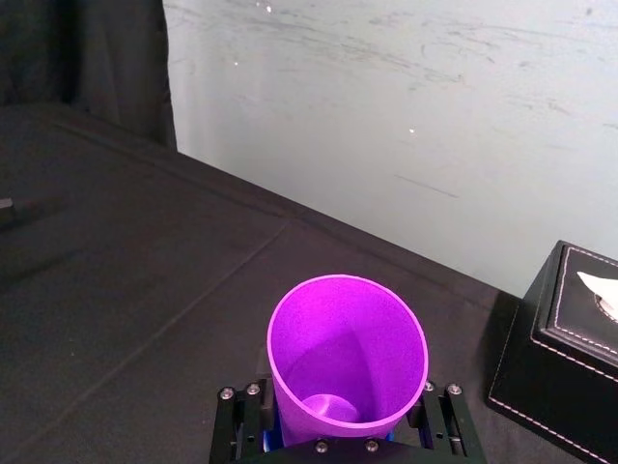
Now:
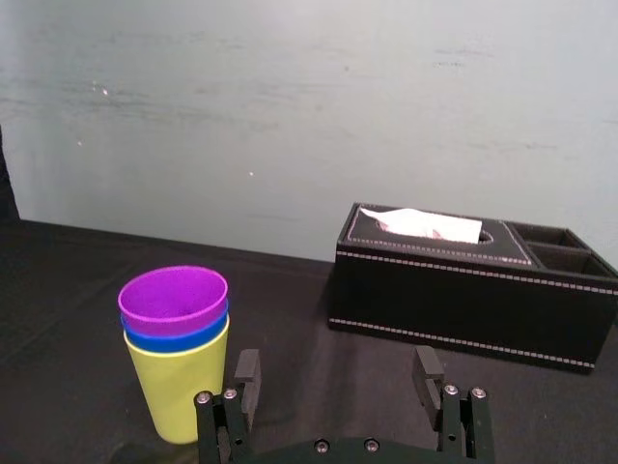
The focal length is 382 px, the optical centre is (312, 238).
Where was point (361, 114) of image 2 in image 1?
[586, 82]
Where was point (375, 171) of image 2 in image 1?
[576, 161]
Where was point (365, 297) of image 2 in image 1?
[552, 397]
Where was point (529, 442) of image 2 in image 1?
out of view
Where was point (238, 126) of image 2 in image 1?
[410, 71]
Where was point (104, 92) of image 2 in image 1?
[268, 9]
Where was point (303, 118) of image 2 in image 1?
[498, 75]
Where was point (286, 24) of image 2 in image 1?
out of view
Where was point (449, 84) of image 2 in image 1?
out of view
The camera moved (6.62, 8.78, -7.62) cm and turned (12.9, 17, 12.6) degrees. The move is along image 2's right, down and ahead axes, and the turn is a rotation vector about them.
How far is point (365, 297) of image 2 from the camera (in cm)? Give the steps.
Match in image 1: (552, 397)
Lens distortion: small
With the camera's turn undone = (552, 397) rotated by (-12.9, -17, -12.6) degrees = (467, 432)
Parallax in y = 432 - 297 = 135 px
Pixels from centre = 432 - 238 = 194 px
Depth = (focal length * move down - pixels from centre * move ahead) / parallax = (382 * 8.78 - 194 * (-7.62)) / 135 = (3353.96 - (-1478.28)) / 135 = 4832.24 / 135 = 35.8 cm
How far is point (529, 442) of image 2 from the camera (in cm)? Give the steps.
Match in image 1: out of view, so can't triangulate
Depth by eye: about 27.0 cm
